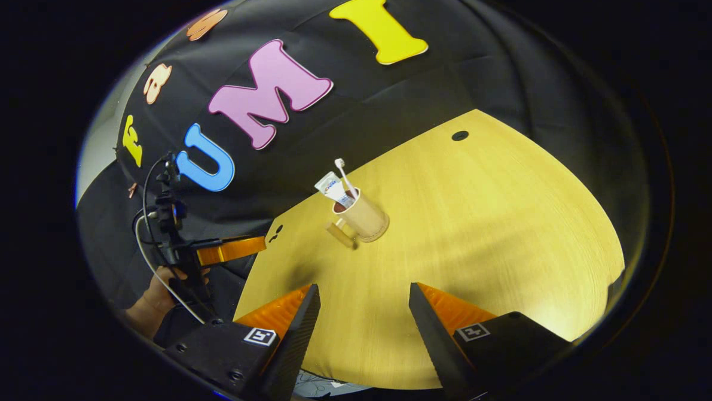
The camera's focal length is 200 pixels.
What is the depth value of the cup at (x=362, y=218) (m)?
~0.404 m
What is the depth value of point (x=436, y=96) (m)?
~0.503 m
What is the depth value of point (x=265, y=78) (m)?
~0.426 m
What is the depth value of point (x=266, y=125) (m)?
~0.555 m
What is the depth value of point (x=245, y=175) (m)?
~0.700 m
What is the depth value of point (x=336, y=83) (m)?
~0.474 m
